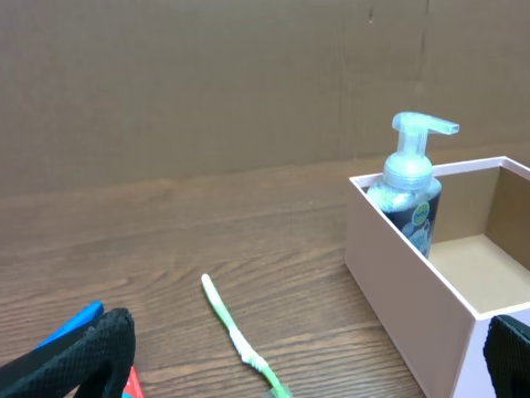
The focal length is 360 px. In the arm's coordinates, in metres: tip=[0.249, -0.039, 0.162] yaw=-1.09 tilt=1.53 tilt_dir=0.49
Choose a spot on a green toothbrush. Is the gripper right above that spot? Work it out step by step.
Green toothbrush: pixel (251, 358)
Spot straight below the gripper: below the picture
Offset right in the picture ≈ -0.047 m
Offset up in the picture ≈ 0.117 m
Picture right, in the arm's axes = (cos(yaw), sin(yaw)) = (cos(-1.09), sin(-1.09)) = (0.462, -0.887)
Picture up, in the arm's axes = (-sin(yaw), cos(yaw)) = (0.887, 0.462)
Move = offset right × picture right + offset up × picture up = -0.047 × (0.462, -0.887) + 0.117 × (0.887, 0.462) = (0.082, 0.096) m
New position = tip + move = (0.249, -0.039) + (0.082, 0.096) = (0.331, 0.057) m
Length of the move = √(0.082² + 0.096²) = 0.126 m
Lined up (within 0.02 m)? 0.126 ≥ 0.02, so no
